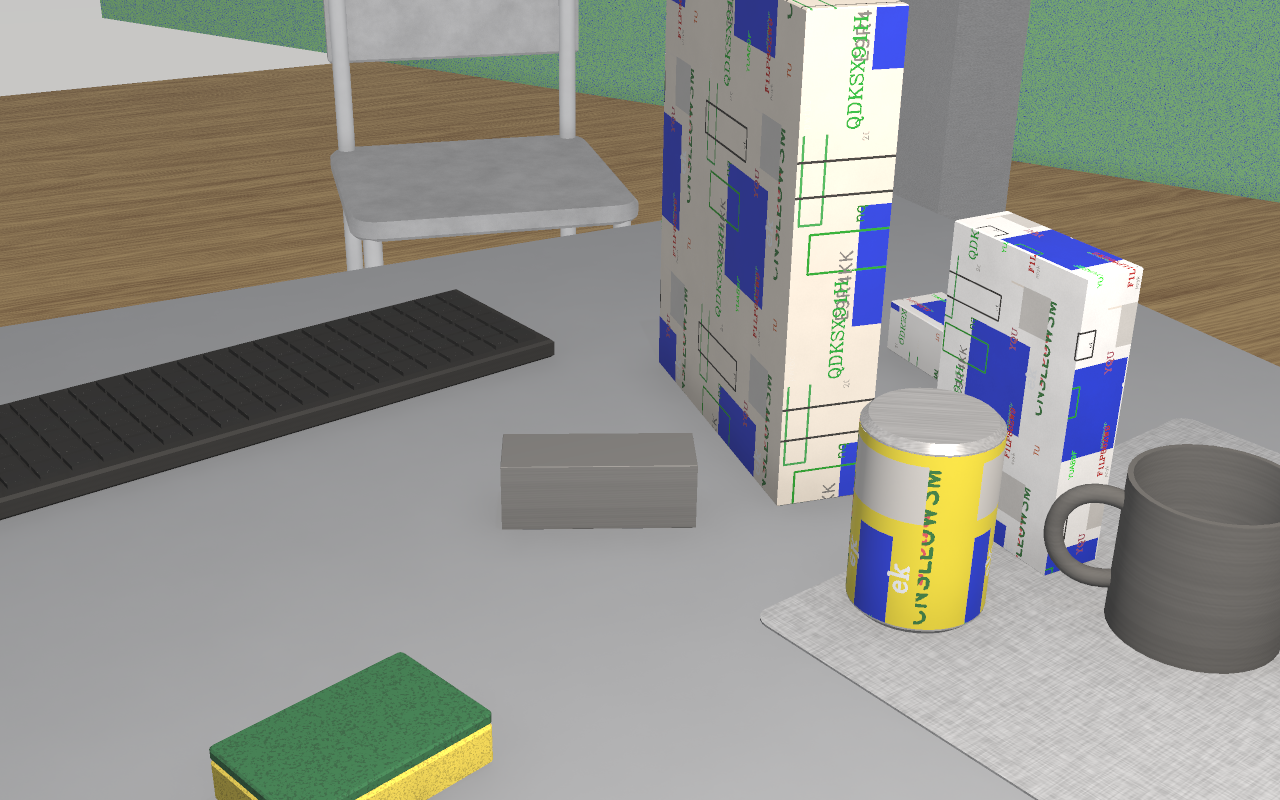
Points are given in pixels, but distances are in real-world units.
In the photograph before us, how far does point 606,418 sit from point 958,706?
0.361 metres

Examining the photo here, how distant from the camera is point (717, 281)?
0.963 metres

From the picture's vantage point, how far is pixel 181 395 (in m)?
1.007

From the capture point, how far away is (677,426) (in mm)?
1008

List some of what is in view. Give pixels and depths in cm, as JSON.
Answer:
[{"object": "mug", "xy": [1187, 562], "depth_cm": 74.1}, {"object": "block", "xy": [598, 481], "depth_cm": 87.1}]

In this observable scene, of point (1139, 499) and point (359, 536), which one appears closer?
point (1139, 499)

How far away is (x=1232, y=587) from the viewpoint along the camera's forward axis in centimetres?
73.9

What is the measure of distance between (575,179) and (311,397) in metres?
1.470

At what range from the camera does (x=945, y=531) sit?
29.87 inches

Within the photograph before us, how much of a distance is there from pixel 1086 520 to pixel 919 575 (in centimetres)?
12.8

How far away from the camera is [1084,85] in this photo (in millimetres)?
4025

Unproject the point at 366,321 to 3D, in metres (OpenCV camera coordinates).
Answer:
(-0.201, -0.058, 1.121)

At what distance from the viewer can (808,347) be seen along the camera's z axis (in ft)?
2.860

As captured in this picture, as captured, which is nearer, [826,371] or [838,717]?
[838,717]

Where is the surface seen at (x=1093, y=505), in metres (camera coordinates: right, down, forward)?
(0.250, 0.058, 0.838)

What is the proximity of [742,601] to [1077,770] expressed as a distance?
0.200 meters

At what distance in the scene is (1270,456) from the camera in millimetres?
978

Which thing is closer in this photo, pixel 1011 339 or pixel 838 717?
pixel 838 717
